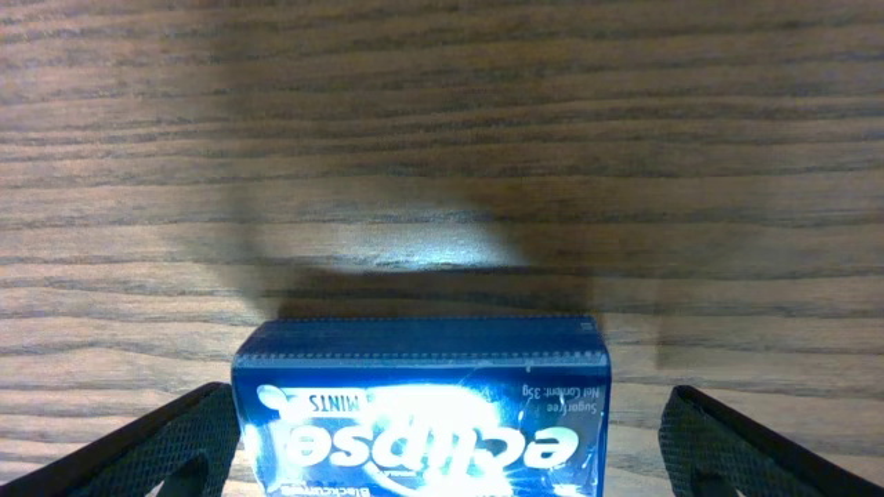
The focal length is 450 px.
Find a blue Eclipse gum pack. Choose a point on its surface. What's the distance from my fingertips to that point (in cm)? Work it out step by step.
Where the fingertips would meet: at (441, 408), depth ≈ 9.5 cm
Blue Eclipse gum pack: at (449, 407), depth ≈ 9.0 cm
Forward = object depth − fingertip depth = 9.0 − 9.5 = -0.5 cm
Right of the fingertips ≈ 0.2 cm
Down from the fingertips ≈ -0.2 cm
Straight-line distance = √(forward² + right² + down²) = √((-0.5)² + 0.2² + (-0.2)²) = 0.6 cm
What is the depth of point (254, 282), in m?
0.110
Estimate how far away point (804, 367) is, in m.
0.104
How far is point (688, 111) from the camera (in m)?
0.087
